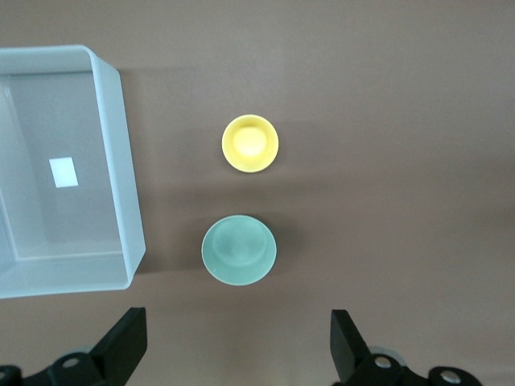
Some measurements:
The distance from the fingertips to the pale green bowl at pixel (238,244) is 38 cm.
In the camera picture, the vertical way to aim at the yellow cup is up.
Along the tool axis, the yellow cup sits beyond the tool tip by 34 cm.
